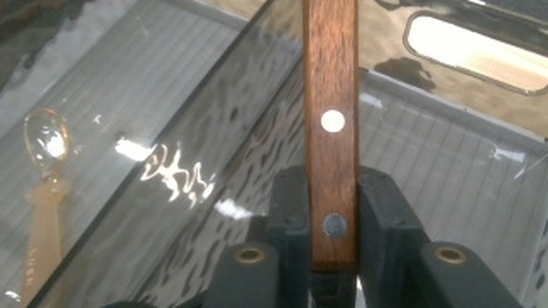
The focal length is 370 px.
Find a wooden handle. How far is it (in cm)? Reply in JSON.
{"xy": [340, 158], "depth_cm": 8.8}
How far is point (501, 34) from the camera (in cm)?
19.1
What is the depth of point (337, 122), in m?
0.087
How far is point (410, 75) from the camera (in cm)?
24.6
